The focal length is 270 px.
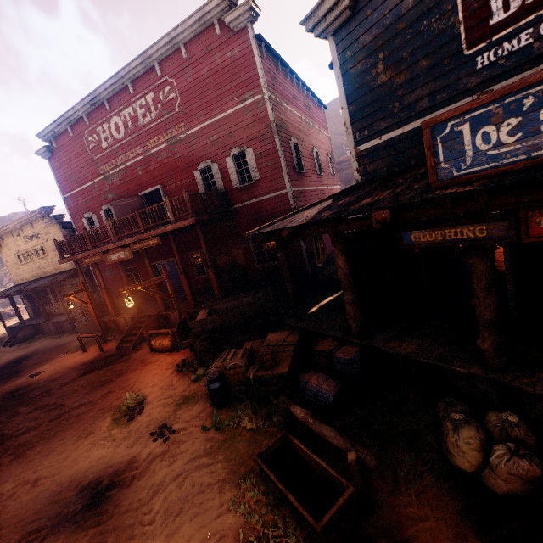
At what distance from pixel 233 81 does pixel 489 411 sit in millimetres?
13713

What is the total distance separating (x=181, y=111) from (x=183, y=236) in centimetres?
616

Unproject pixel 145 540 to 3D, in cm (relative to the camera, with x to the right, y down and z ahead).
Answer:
(-186, 397, 402)

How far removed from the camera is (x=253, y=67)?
11.2 metres

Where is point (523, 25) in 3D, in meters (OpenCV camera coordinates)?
(3.63, -3.56, 3.92)

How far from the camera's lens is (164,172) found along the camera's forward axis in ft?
47.7

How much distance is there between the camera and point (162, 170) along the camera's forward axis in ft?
47.7

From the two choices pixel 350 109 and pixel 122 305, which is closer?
pixel 350 109

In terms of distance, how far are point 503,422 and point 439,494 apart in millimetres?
1290

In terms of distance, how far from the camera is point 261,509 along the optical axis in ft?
13.1

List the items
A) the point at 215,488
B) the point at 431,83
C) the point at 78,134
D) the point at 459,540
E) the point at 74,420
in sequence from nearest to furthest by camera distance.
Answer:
the point at 459,540
the point at 215,488
the point at 431,83
the point at 74,420
the point at 78,134

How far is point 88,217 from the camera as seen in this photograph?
1828cm

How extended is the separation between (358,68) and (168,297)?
346 inches

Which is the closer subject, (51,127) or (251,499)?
(251,499)

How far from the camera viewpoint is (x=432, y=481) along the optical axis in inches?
147

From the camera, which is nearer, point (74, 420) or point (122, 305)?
point (74, 420)

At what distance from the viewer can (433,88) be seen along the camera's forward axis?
500 cm

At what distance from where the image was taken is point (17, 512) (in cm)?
512

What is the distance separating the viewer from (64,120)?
53.0ft

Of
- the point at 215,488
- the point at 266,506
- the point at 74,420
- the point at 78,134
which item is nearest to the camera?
the point at 266,506

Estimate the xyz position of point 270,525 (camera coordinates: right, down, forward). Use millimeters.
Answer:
(-17, 3343, 3572)

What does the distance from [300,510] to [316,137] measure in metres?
18.9

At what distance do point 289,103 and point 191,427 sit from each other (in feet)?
47.8
